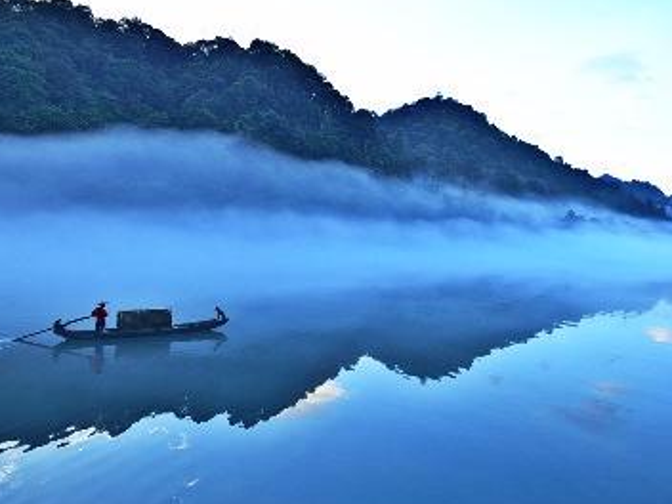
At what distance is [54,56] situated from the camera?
94.0 ft

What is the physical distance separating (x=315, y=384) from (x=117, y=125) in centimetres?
2205

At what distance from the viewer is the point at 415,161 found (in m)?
49.6

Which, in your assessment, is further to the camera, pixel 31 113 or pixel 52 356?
pixel 31 113

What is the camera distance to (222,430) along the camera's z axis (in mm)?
10257

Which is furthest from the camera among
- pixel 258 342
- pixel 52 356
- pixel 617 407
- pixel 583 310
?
pixel 583 310

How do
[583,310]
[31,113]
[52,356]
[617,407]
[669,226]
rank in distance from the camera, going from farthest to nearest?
[669,226]
[583,310]
[31,113]
[52,356]
[617,407]

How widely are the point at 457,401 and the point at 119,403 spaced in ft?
22.1

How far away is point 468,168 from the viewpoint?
53.3m

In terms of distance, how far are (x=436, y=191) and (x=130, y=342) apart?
36.0m

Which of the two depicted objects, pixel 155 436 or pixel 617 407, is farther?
pixel 617 407

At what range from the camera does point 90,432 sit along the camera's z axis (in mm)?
9691

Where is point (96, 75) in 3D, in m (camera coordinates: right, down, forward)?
(-12.31, -9.20, 31.44)

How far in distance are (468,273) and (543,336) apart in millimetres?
23773

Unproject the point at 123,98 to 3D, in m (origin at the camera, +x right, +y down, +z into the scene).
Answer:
(-11.11, -8.15, 31.86)

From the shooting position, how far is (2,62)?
74.8 ft

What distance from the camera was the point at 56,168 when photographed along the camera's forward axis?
25.7 m

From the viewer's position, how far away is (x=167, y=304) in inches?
878

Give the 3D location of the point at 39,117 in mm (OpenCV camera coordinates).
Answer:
(-10594, -4873, 22037)

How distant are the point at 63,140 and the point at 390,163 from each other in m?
25.1

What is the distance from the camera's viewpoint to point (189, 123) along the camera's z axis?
113ft

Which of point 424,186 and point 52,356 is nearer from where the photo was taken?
point 52,356

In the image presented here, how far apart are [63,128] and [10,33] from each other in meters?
6.71
